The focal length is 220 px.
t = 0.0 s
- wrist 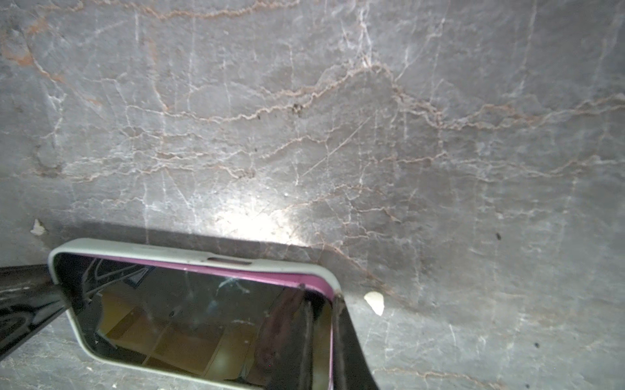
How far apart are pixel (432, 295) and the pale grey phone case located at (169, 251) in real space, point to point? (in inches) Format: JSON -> {"estimate_in": 5.0}
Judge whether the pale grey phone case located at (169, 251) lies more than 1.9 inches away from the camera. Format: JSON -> {"estimate": true}
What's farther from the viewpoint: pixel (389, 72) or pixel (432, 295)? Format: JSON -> {"estimate": "pixel (432, 295)"}
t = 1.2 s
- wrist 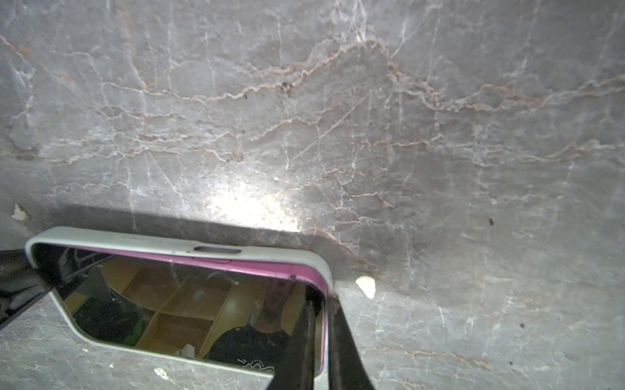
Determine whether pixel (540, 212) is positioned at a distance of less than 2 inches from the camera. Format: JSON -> {"estimate": false}
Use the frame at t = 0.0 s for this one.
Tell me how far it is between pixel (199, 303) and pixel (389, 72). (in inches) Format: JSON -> {"estimate_in": 5.4}
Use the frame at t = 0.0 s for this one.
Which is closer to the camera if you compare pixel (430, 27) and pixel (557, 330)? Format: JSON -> {"estimate": "pixel (430, 27)"}
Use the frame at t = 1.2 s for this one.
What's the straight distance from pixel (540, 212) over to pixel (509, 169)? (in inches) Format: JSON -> {"estimate_in": 0.9}
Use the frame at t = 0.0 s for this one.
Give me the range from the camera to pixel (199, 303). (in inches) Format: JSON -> {"estimate_in": 4.6}
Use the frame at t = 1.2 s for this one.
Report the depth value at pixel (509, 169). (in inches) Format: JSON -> {"estimate_in": 3.3}
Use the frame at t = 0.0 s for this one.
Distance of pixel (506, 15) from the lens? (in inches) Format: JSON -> {"estimate_in": 2.8}
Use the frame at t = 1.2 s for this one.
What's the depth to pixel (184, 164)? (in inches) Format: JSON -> {"estimate_in": 3.9}
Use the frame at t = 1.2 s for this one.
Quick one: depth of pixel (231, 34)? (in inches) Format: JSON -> {"estimate_in": 3.1}
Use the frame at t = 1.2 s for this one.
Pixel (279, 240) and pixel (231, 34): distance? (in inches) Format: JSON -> {"estimate_in": 3.2}
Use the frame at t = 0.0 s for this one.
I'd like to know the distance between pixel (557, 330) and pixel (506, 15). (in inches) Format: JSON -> {"estimate_in": 4.9}
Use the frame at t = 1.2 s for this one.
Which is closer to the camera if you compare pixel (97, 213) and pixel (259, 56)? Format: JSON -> {"estimate": "pixel (259, 56)"}
